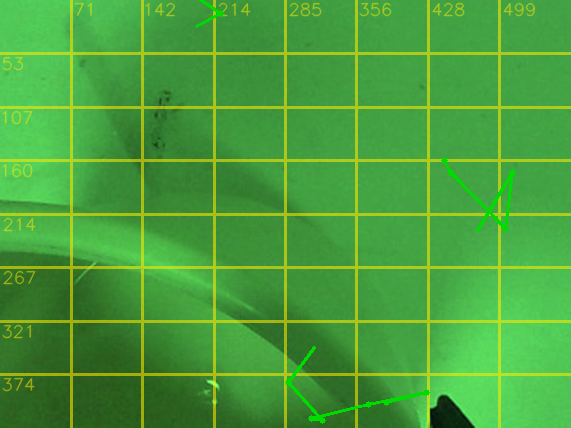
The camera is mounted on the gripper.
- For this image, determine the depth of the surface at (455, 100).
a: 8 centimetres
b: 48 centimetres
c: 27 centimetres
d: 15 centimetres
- d: 15 centimetres
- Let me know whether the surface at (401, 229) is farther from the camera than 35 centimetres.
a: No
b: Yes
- a: No
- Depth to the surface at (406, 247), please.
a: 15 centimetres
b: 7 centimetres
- a: 15 centimetres
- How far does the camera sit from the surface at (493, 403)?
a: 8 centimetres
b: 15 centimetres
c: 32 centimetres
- b: 15 centimetres
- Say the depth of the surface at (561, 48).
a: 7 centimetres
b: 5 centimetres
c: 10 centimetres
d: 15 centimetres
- d: 15 centimetres
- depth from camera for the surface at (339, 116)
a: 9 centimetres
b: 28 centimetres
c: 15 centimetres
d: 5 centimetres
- c: 15 centimetres
